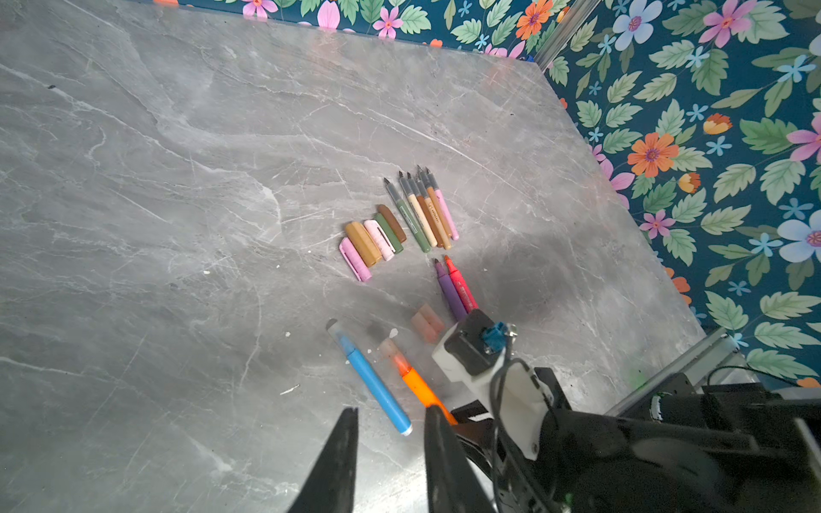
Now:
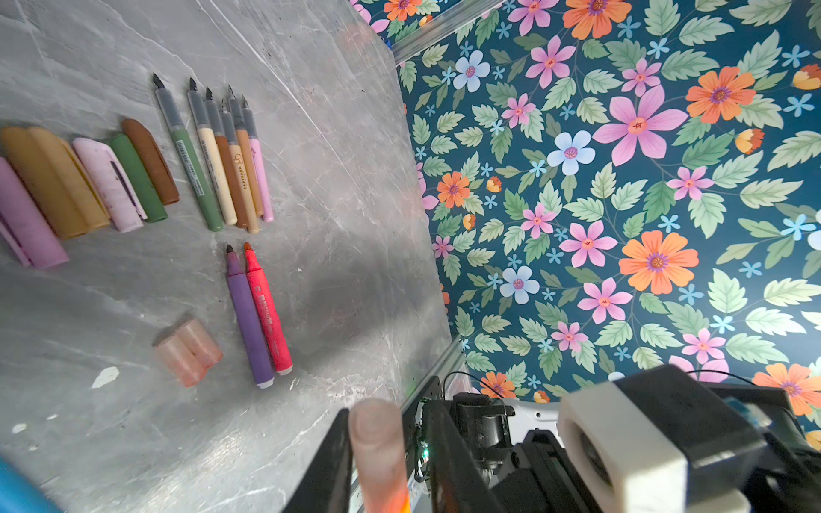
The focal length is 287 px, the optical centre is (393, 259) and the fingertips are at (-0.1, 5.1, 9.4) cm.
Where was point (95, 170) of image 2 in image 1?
[373, 233]
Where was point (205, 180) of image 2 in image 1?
[416, 224]
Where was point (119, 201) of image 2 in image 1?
[383, 245]
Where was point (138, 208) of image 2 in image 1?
[391, 247]
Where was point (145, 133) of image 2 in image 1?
[386, 208]
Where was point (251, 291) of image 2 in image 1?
[454, 285]
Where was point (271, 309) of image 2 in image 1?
[470, 297]
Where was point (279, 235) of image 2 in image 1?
[465, 247]
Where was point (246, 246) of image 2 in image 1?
[445, 258]
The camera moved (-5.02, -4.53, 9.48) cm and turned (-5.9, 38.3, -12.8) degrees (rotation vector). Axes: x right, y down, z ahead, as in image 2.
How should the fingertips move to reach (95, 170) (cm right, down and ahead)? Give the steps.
In image 1: (373, 233)
Lens distortion: small
Corrected for the turn = (373, 233) rotated by (5.9, -38.3, 12.8) degrees = (146, 155)
Parallax in x = 146 - 95 = 51 px
Pixels from centre = 146 - 393 = -247 px
Depth = (focal length · move right - pixels from centre · move ahead) / parallax = (287 · (-5.02) - (-247) · 9.48) / 51 = (-1440.74 - (-2341.56)) / 51 = 900.82 / 51 = 17.7 cm
Right of the camera ≈ -18.4 cm
Down from the camera ≈ -5.2 cm
Offset = (right, down, depth) - fingertips = (-18.4, -5.2, 17.7) - (-0.1, 5.1, 9.4) = (-18.3, -10.3, 8.3) cm
Would the fingertips close on that exact spot? no
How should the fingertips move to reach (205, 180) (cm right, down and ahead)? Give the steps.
In image 1: (416, 224)
Lens distortion: small, but non-square pixels can throw off triangulation
Depth by eye ≈ 24.6 cm
Right of the camera ≈ -16.2 cm
Down from the camera ≈ -6.4 cm
Offset = (right, down, depth) - fingertips = (-16.2, -6.4, 24.6) - (-0.1, 5.1, 9.4) = (-16.1, -11.5, 15.2) cm
Would the fingertips close on that exact spot? no
